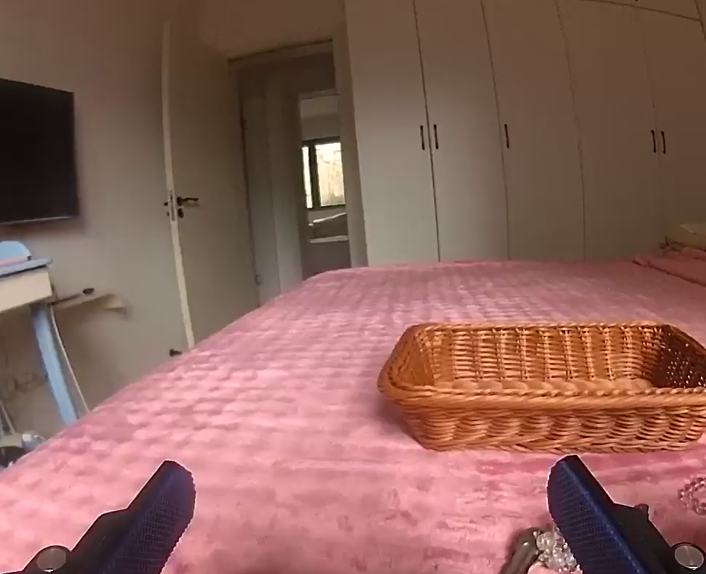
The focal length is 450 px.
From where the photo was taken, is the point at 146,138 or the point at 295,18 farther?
the point at 295,18

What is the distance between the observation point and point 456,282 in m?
1.08

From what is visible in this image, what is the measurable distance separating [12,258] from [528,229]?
2115mm

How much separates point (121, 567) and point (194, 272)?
2473mm

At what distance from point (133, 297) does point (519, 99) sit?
2.12 m

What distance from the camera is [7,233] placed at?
49.77 inches

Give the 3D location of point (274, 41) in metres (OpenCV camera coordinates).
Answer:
(-0.528, -1.652, 2.631)

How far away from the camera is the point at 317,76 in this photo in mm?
3480

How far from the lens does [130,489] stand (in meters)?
0.28

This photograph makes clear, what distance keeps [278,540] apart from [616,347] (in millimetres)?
376

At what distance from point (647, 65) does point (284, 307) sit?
2.31m

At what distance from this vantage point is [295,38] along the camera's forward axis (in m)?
2.61

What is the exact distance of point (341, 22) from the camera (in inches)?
100.03

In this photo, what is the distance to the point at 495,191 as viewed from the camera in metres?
2.10

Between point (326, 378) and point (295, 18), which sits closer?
point (326, 378)

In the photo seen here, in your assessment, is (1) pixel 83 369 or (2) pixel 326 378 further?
(1) pixel 83 369

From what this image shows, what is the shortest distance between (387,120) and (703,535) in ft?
7.20

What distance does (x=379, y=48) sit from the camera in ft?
6.82

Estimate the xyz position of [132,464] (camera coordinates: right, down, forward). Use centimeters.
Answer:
(-19.0, 14.4, 32.5)

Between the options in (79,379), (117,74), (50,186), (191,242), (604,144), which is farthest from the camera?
(191,242)

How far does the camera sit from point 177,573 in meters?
0.20

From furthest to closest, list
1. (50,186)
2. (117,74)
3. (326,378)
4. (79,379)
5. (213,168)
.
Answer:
(213,168) → (117,74) → (79,379) → (50,186) → (326,378)

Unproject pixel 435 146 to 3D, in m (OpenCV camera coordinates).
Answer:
(0.400, -0.704, 2.116)
